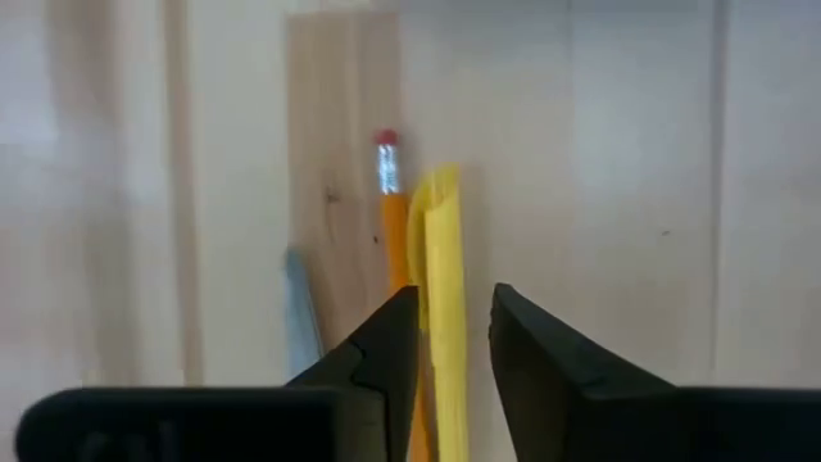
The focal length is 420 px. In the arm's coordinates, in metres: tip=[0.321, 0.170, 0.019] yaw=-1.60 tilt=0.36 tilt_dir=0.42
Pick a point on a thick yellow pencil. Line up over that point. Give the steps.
Thick yellow pencil: pixel (443, 295)
Going straight down, the gripper lands at: (455, 293)
Error right in the image ≈ -0.003 m
Error up in the image ≈ 0.000 m
Image right, in the arm's axes = (cos(yaw), sin(yaw)) = (cos(-1.60), sin(-1.60)) = (-0.029, -1.000)
Image up, in the arm's axes = (-sin(yaw), cos(yaw)) = (1.000, -0.029)
Move = error right * image right + error up * image up = -0.003 * (-0.029, -1.000) + 0.000 * (1.000, -0.029) = (0.000, 0.003) m
New position = tip + move = (0.321, 0.170) + (0.000, 0.003) = (0.321, 0.173) m
Length of the move = sqrt(0.000^2 + 0.003^2) = 0.003 m
Lined up already (within 0.02 m)? 0.003 < 0.02, so yes
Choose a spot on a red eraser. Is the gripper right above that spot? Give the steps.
Red eraser: pixel (386, 137)
Going straight down, the gripper lands at: (455, 293)
Error right in the image ≈ -0.021 m
Error up in the image ≈ 0.047 m
Image right, in the arm's axes = (cos(yaw), sin(yaw)) = (cos(-1.60), sin(-1.60)) = (-0.029, -1.000)
Image up, in the arm's axes = (-sin(yaw), cos(yaw)) = (1.000, -0.029)
Move = error right * image right + error up * image up = -0.021 * (-0.029, -1.000) + 0.047 * (1.000, -0.029) = (0.048, 0.020) m
New position = tip + move = (0.321, 0.170) + (0.048, 0.020) = (0.369, 0.190) m
Length of the move = sqrt(0.048^2 + 0.020^2) = 0.052 m
Lined up (within 0.02 m)? 0.052 >= 0.02, so no
